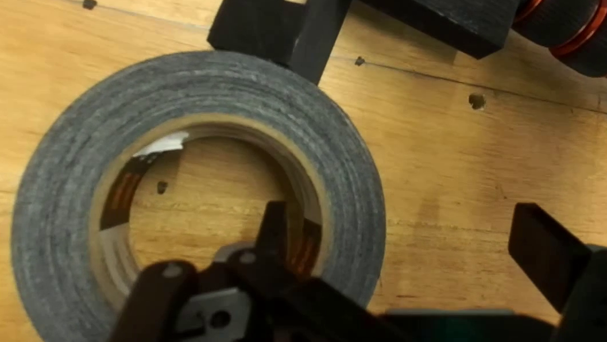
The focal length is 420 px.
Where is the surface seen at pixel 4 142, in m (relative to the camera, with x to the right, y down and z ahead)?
(-0.125, -0.012, 0.183)

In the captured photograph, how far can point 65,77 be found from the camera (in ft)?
0.616

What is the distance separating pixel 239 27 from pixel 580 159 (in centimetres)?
20.4

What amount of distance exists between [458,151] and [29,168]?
0.190m

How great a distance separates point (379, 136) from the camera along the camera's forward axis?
0.213 meters

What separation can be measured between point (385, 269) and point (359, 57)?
10.8 cm

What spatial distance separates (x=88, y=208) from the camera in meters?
0.143

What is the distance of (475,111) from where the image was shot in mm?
224

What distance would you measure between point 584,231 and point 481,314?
184mm

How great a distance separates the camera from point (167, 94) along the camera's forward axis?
0.149 m

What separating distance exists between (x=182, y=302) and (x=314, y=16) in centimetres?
11.4

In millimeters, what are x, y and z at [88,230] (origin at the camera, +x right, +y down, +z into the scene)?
(-71, 20, 143)

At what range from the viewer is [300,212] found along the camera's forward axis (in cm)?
19.8

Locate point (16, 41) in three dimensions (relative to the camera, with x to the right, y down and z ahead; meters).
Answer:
(-0.122, -0.055, 0.185)

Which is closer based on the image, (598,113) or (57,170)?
(57,170)

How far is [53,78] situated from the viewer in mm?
187

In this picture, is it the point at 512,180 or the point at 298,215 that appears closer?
the point at 298,215

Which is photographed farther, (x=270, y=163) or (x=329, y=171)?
(x=270, y=163)

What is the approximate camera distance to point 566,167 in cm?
23.4

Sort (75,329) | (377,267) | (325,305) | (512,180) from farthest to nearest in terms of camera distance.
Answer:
1. (512,180)
2. (377,267)
3. (75,329)
4. (325,305)

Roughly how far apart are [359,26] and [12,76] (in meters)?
0.158

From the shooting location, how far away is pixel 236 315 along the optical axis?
0.383ft

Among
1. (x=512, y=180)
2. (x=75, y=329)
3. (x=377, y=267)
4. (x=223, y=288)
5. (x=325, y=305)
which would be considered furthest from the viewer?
(x=512, y=180)
